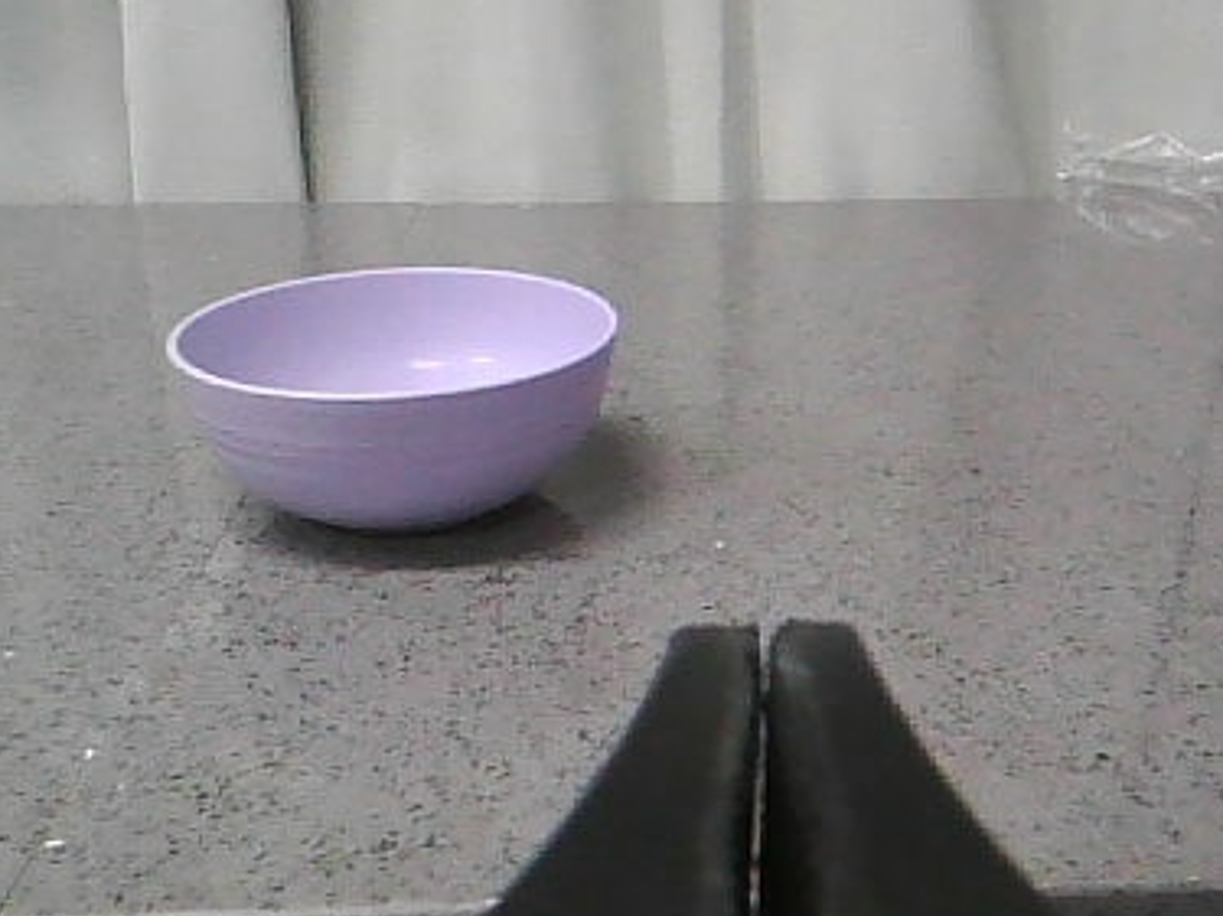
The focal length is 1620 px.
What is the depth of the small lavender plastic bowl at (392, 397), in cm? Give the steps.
Actual span ≈ 11.6 cm
Endpoints: (190, 397), (601, 397)
Span in the image = 601 − 190 = 411 px
Depth = focal length × actual span / span in the image = 1620 × 11.6 / 411 = 45.7 cm
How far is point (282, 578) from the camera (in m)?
0.464
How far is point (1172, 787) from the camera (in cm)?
36.9
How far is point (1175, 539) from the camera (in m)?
0.495
